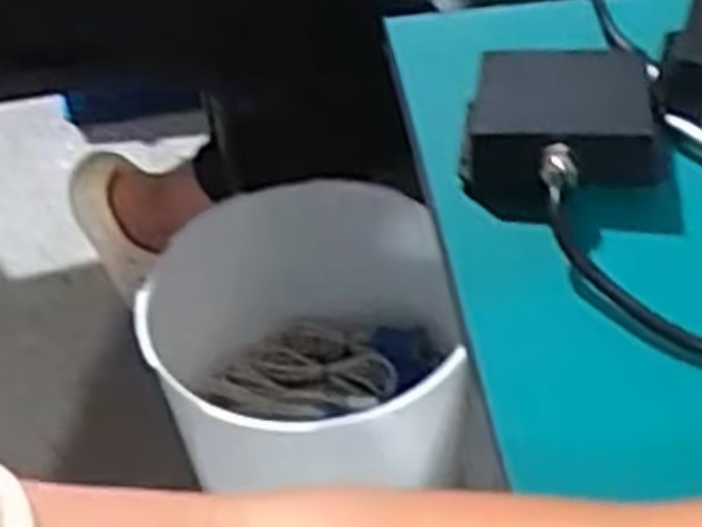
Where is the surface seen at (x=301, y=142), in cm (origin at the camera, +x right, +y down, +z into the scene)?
(-5.9, -14.4, 140.3)

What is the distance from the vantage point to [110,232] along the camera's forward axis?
135.7cm

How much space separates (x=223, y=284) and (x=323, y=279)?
0.116 meters

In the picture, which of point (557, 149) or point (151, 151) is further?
point (151, 151)

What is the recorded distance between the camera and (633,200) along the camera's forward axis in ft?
1.496

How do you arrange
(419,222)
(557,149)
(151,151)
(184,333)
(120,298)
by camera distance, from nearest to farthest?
(557,149) → (419,222) → (184,333) → (120,298) → (151,151)

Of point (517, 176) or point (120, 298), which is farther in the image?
point (120, 298)

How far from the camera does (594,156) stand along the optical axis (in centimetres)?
45.1

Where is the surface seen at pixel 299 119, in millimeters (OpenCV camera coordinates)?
(-59, -167, 1361)

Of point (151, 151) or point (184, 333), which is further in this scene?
point (151, 151)

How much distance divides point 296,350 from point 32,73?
1.238 feet

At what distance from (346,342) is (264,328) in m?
0.091

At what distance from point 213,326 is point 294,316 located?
96 millimetres

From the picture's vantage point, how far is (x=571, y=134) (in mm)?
451

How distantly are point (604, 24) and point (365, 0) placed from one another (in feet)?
2.135

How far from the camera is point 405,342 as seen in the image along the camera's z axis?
1184 millimetres

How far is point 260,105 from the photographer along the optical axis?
4.435ft

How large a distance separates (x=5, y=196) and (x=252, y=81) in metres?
0.560

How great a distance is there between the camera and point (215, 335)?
4.138 ft

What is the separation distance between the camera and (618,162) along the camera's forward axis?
0.453 meters

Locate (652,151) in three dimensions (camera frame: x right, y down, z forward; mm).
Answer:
(116, -43, 447)

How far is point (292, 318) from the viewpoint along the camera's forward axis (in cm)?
122.0

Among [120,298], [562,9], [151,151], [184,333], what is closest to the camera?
[562,9]
